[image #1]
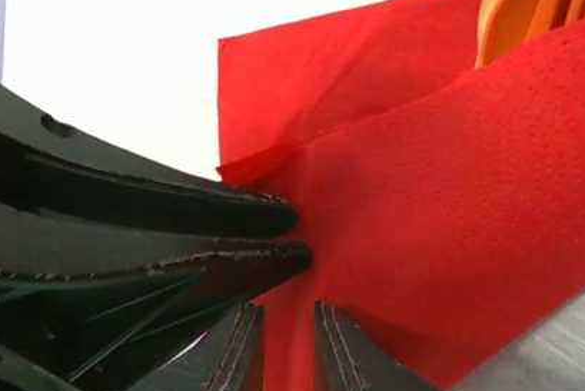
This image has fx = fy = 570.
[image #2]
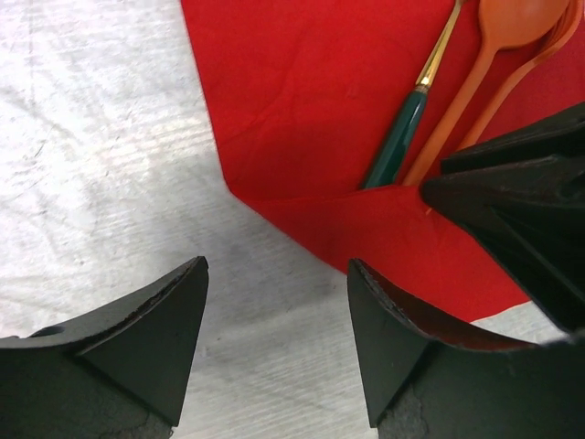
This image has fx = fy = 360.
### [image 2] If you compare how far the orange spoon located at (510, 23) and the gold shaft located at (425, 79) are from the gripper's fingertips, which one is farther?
orange spoon

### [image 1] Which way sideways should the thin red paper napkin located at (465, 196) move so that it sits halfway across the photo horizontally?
left

